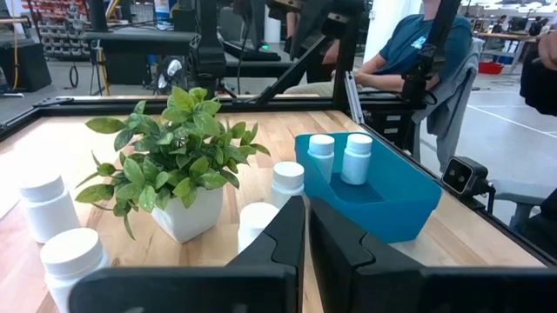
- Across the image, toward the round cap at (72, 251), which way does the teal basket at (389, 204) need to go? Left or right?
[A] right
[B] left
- [B]
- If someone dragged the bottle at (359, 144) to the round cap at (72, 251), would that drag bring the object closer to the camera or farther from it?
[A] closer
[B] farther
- [A]
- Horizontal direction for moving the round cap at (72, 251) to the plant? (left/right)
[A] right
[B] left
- [A]
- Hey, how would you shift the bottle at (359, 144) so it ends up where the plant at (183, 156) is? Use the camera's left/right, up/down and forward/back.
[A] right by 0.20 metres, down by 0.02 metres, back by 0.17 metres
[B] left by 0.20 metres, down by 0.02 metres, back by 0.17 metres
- [B]
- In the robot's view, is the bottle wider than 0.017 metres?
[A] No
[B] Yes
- [B]
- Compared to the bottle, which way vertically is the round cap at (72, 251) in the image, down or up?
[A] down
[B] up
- [A]
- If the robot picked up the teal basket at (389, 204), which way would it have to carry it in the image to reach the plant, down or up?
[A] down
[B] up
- [B]
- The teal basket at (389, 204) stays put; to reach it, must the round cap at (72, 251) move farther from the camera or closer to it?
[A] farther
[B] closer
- [A]
